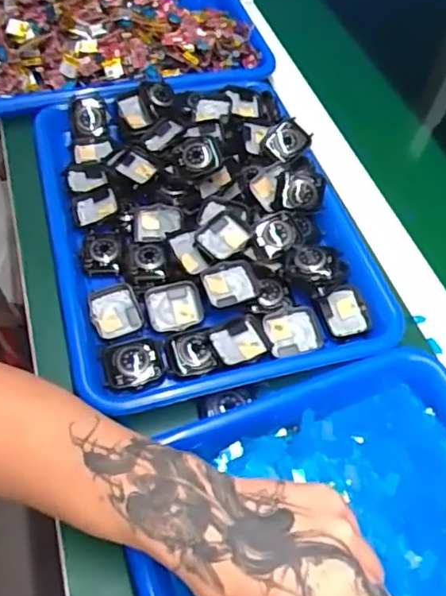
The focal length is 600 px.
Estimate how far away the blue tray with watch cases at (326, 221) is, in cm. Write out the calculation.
Edge pixels: (60, 305), (399, 305)
Real size ≈ 30.0 cm
Size in the image = 399 − 60 = 339 px
Distance from the camera = focal length × real size / size in the image = 600 × 30.0 / 339 = 53.1 cm
